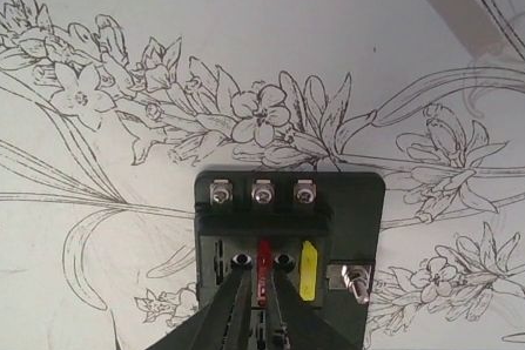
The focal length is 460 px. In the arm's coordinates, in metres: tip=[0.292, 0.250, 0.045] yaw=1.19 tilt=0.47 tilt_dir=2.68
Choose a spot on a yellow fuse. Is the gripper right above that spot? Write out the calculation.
Yellow fuse: at (308, 271)
Going straight down, the gripper lands at: (246, 258)
Offset right in the image ~ 0.022 m
Offset up in the image ~ -0.006 m
Image right, in the arm's axes = (cos(yaw), sin(yaw)) = (cos(1.19), sin(1.19)) = (0.372, 0.928)
Image up, in the arm's axes = (-sin(yaw), cos(yaw)) = (-0.928, 0.372)
Move = offset right * image right + offset up * image up = 0.022 * (0.372, 0.928) + (-0.006) * (-0.928, 0.372) = (0.014, 0.018) m
Goal = tip + move = (0.292, 0.250) + (0.014, 0.018) = (0.306, 0.268) m
Length of the move = sqrt(0.014**2 + 0.018**2) = 0.023 m
Lined up (within 0.02 m)? 0.023 >= 0.02, so no
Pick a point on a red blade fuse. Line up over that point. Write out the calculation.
Red blade fuse: at (263, 256)
Going straight down, the gripper lands at: (246, 258)
Offset right in the image ~ 0.006 m
Offset up in the image ~ 0.001 m
Image right, in the arm's axes = (cos(yaw), sin(yaw)) = (cos(1.19), sin(1.19)) = (0.372, 0.928)
Image up, in the arm's axes = (-sin(yaw), cos(yaw)) = (-0.928, 0.372)
Move = offset right * image right + offset up * image up = 0.006 * (0.372, 0.928) + 0.001 * (-0.928, 0.372) = (0.001, 0.006) m
Goal = tip + move = (0.292, 0.250) + (0.001, 0.006) = (0.293, 0.256) m
Length of the move = sqrt(0.001**2 + 0.006**2) = 0.006 m
Lined up already (within 0.02 m)? 0.006 < 0.02, so yes
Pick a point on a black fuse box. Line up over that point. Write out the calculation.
Black fuse box: at (355, 204)
Going straight down, the gripper lands at: (246, 258)
Offset right in the image ~ 0.041 m
Offset up in the image ~ 0.013 m
Image right, in the arm's axes = (cos(yaw), sin(yaw)) = (cos(1.19), sin(1.19)) = (0.372, 0.928)
Image up, in the arm's axes = (-sin(yaw), cos(yaw)) = (-0.928, 0.372)
Move = offset right * image right + offset up * image up = 0.041 * (0.372, 0.928) + 0.013 * (-0.928, 0.372) = (0.003, 0.043) m
Goal = tip + move = (0.292, 0.250) + (0.003, 0.043) = (0.295, 0.293) m
Length of the move = sqrt(0.003**2 + 0.043**2) = 0.043 m
Lined up already (within 0.02 m)? 0.043 >= 0.02, so no
